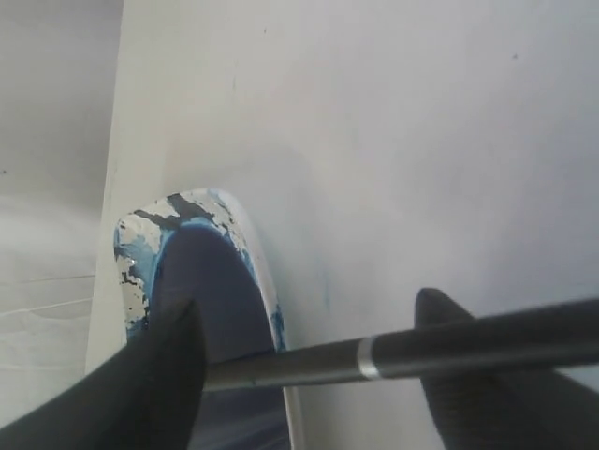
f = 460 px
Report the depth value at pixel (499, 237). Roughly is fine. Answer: 0.12 meters
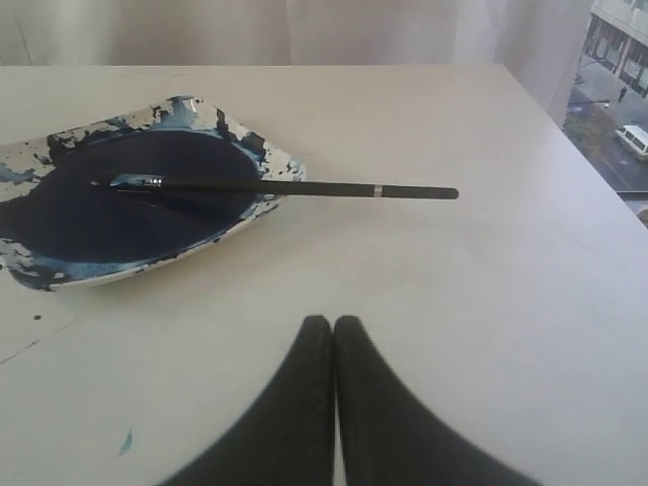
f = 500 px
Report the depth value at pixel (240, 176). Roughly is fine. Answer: 0.45 meters
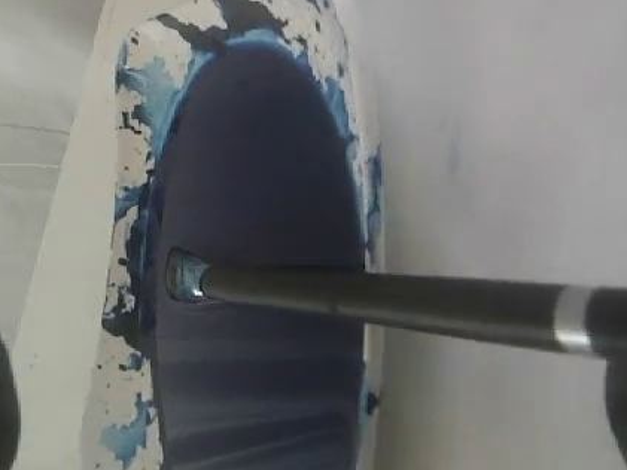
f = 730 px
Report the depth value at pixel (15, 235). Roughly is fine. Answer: 0.82 meters
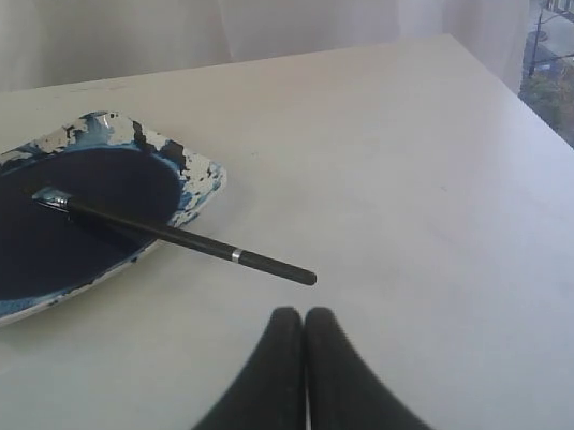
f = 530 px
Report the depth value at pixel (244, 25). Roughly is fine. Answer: 0.75 meters
